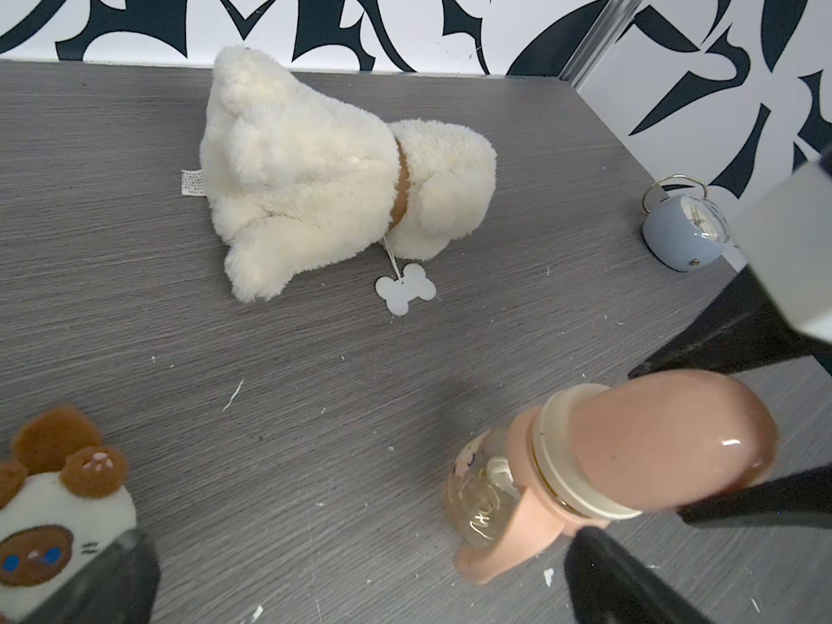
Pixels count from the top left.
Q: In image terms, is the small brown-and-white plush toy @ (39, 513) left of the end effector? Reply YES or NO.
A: YES.
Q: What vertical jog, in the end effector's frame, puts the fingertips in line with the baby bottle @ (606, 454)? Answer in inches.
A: 1.5 in down.
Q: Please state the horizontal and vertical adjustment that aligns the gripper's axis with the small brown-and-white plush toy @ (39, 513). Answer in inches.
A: 5.5 in left, then 2.9 in down.
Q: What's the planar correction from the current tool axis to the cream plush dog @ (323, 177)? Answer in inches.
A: 0.8 in left, then 1.2 in up.
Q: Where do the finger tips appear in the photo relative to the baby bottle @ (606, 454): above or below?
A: Below.
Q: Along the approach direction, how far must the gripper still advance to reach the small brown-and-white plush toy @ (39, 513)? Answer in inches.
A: 2.8 in.
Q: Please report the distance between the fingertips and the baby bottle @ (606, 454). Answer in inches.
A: 5.0 in.
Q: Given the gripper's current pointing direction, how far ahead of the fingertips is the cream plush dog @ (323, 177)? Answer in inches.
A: 9.1 in.
